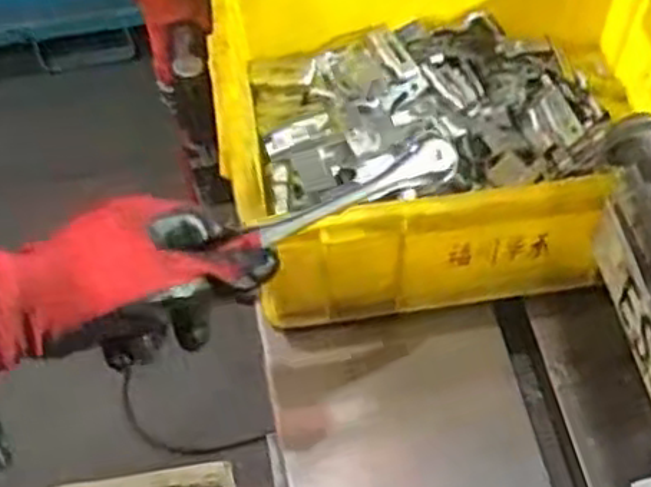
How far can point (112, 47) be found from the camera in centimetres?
222.5

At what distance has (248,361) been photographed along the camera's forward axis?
66.28 inches

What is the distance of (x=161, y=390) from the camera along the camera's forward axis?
1.679m

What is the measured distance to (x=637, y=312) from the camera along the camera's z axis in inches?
20.70

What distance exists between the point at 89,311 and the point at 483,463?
29.8cm

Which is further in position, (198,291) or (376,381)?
(376,381)

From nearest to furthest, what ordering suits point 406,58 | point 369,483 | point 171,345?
point 369,483 → point 406,58 → point 171,345

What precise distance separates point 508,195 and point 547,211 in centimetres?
3.3

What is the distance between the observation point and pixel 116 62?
7.409 feet

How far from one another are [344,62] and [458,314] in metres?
0.222

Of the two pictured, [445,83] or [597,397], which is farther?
[445,83]

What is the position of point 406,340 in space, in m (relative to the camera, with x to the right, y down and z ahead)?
(0.057, 0.068, 0.640)

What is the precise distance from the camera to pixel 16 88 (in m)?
2.402

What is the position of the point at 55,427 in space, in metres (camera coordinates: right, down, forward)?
(-0.476, 0.328, 1.653)

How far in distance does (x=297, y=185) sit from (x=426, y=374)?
0.165 meters

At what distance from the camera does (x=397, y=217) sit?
0.550 meters

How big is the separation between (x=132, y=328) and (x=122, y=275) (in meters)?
0.026

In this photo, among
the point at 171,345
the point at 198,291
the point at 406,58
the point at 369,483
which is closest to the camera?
the point at 198,291

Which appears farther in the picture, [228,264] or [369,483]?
[369,483]

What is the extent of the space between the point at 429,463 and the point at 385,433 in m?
0.036

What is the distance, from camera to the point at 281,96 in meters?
0.723

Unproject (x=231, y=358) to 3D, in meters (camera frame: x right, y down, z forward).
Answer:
(-0.170, 0.211, 1.678)

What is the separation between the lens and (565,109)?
2.307 ft
